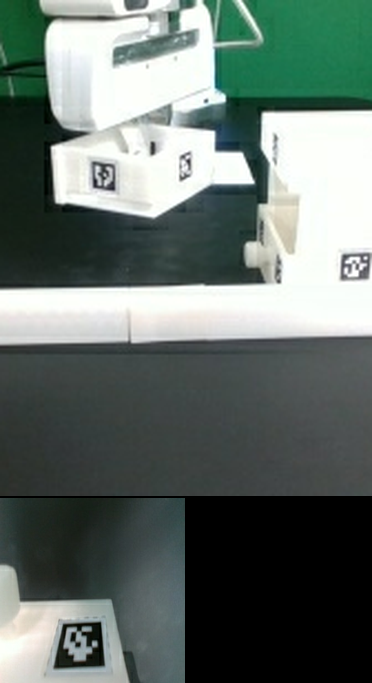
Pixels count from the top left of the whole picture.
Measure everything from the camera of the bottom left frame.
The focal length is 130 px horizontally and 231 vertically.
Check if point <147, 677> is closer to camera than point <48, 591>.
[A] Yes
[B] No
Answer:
B
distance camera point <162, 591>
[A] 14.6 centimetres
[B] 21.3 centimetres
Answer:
A
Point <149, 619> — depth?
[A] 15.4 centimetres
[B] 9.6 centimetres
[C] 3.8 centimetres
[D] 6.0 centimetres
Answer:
A
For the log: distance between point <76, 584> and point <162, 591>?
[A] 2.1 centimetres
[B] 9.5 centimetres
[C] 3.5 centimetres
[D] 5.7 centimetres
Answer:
B
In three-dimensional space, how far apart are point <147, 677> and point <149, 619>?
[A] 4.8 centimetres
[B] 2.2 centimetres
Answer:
A
